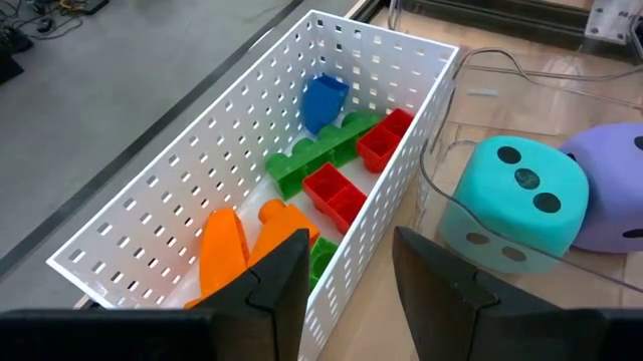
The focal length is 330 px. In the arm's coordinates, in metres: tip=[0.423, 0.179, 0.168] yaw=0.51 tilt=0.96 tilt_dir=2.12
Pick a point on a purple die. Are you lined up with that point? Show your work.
Purple die: at (606, 148)
Going straight down, the gripper lands at: (354, 337)
Offset right in the picture ≈ 0.197 m
Offset up in the picture ≈ 0.112 m
Picture right, in the arm's axes = (cos(yaw), sin(yaw)) = (cos(0.51), sin(0.51)) = (0.873, 0.488)
Picture up, in the arm's axes = (-sin(yaw), cos(yaw)) = (-0.488, 0.873)
Move = offset right * picture right + offset up * picture up = 0.197 * (0.873, 0.488) + 0.112 * (-0.488, 0.873) = (0.117, 0.194) m
New position = tip + move = (0.423, 0.179) + (0.117, 0.194) = (0.540, 0.373) m
Length of the move = sqrt(0.117^2 + 0.194^2) = 0.227 m
Lined up (within 0.02 m)? 0.227 >= 0.02, so no
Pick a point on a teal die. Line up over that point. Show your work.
Teal die: at (523, 189)
Going straight down, the gripper lands at: (354, 337)
Offset right in the picture ≈ 0.123 m
Offset up in the picture ≈ 0.079 m
Picture right, in the arm's axes = (cos(yaw), sin(yaw)) = (cos(0.51), sin(0.51)) = (0.873, 0.488)
Picture up, in the arm's axes = (-sin(yaw), cos(yaw)) = (-0.488, 0.873)
Move = offset right * picture right + offset up * picture up = 0.123 * (0.873, 0.488) + 0.079 * (-0.488, 0.873) = (0.069, 0.129) m
New position = tip + move = (0.423, 0.179) + (0.069, 0.129) = (0.492, 0.308) m
Length of the move = sqrt(0.069^2 + 0.129^2) = 0.146 m
Already lined up (within 0.02 m)? 0.146 >= 0.02, so no
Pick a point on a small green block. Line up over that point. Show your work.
Small green block: at (334, 149)
Going straight down, the gripper lands at: (354, 337)
Offset right in the picture ≈ -0.010 m
Offset up in the picture ≈ 0.167 m
Picture right, in the arm's axes = (cos(yaw), sin(yaw)) = (cos(0.51), sin(0.51)) = (0.873, 0.488)
Picture up, in the arm's axes = (-sin(yaw), cos(yaw)) = (-0.488, 0.873)
Move = offset right * picture right + offset up * picture up = -0.010 * (0.873, 0.488) + 0.167 * (-0.488, 0.873) = (-0.090, 0.141) m
New position = tip + move = (0.423, 0.179) + (-0.090, 0.141) = (0.333, 0.320) m
Length of the move = sqrt((-0.090)^2 + 0.141^2) = 0.167 m
Already lined up (within 0.02 m)? 0.167 >= 0.02, so no
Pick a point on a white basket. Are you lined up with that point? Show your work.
White basket: at (126, 259)
Going straight down, the gripper lands at: (354, 337)
Offset right in the picture ≈ -0.154 m
Offset up in the picture ≈ 0.038 m
Picture right, in the arm's axes = (cos(yaw), sin(yaw)) = (cos(0.51), sin(0.51)) = (0.873, 0.488)
Picture up, in the arm's axes = (-sin(yaw), cos(yaw)) = (-0.488, 0.873)
Move = offset right * picture right + offset up * picture up = -0.154 * (0.873, 0.488) + 0.038 * (-0.488, 0.873) = (-0.153, -0.042) m
New position = tip + move = (0.423, 0.179) + (-0.153, -0.042) = (0.270, 0.137) m
Length of the move = sqrt((-0.153)^2 + (-0.042)^2) = 0.159 m
Lined up (within 0.02 m)? 0.159 >= 0.02, so no
